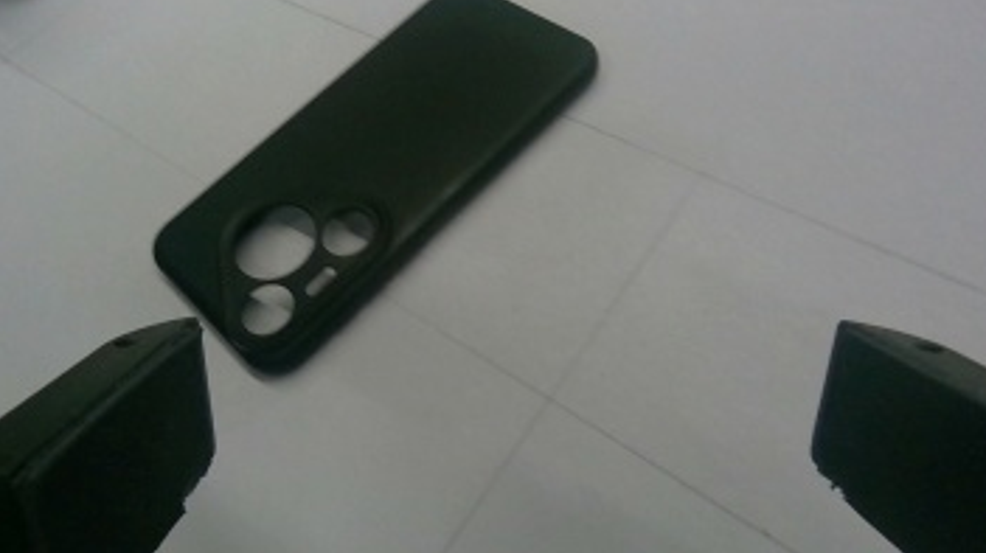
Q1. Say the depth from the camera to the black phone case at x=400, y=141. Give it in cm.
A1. 21.5 centimeters

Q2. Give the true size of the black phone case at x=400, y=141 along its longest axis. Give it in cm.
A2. 16.2 centimeters

